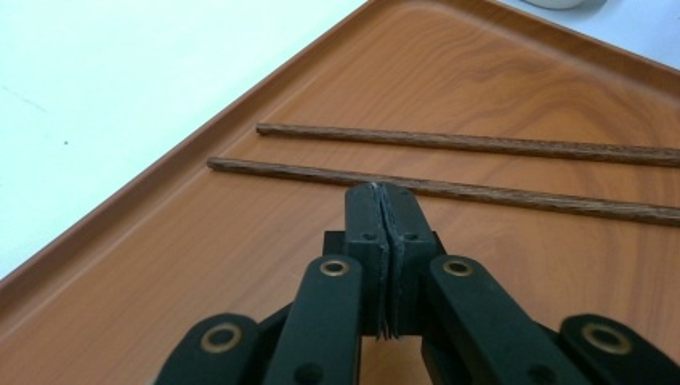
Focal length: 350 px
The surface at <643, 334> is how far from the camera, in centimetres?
11.8 cm

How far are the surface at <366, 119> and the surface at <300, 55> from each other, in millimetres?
49 mm

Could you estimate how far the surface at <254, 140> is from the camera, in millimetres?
163 mm

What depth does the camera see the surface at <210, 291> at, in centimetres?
12.8 cm

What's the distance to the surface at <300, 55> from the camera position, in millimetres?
178 mm

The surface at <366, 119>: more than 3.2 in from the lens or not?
yes

